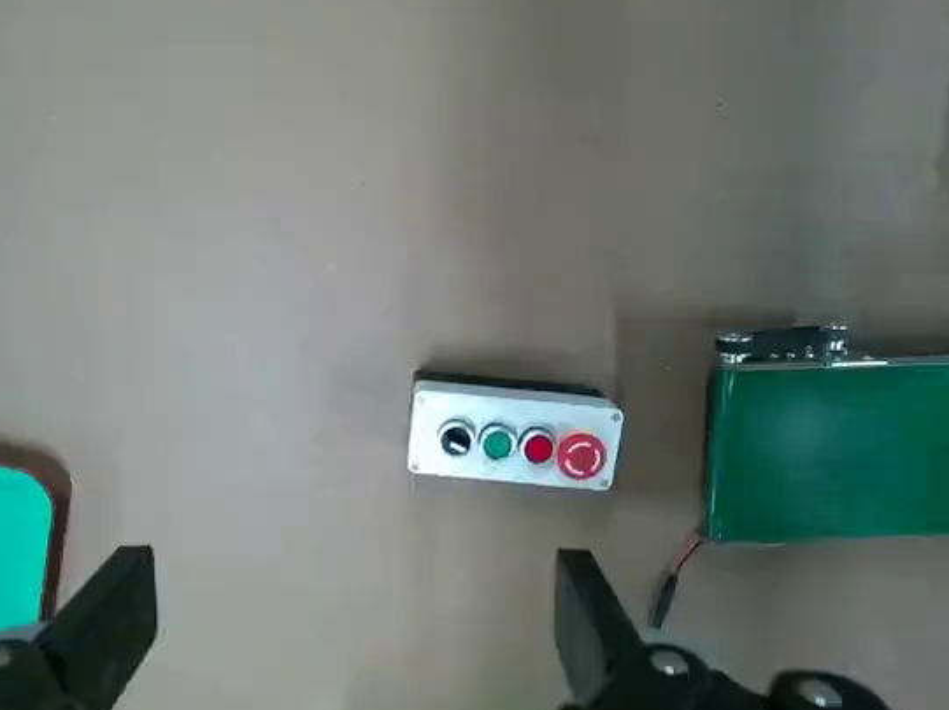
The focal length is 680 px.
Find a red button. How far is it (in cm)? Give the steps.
Location: (581, 453)
Opposite edges: (558, 456), (606, 456)
Apparent size = 606 − 558 = 48 px
True size ≈ 3.7 cm
Distance from the camera = focal length × true size ÷ apparent size = 680 × 3.7 ÷ 48 = 52.4 cm
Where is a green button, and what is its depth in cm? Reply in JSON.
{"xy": [495, 439], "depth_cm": 54.4}
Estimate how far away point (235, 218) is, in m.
0.58
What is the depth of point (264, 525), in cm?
63.8
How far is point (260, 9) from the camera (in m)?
0.55
